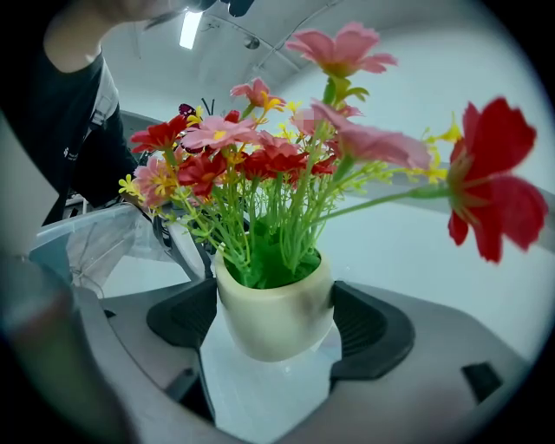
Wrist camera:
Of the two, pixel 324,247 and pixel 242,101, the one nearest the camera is pixel 324,247.
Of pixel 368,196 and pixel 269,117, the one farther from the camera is pixel 269,117.
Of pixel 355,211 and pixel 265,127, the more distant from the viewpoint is pixel 265,127.
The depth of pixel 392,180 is 54.4 cm.
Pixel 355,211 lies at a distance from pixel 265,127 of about 153.7 cm.
